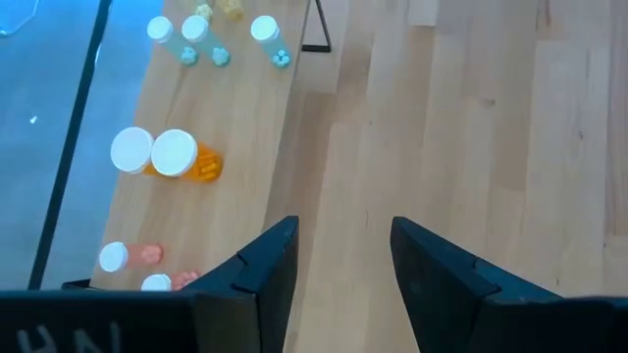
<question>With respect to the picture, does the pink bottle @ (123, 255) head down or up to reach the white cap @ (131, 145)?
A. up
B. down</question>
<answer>A. up</answer>
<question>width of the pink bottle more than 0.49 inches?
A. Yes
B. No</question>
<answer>A. Yes</answer>
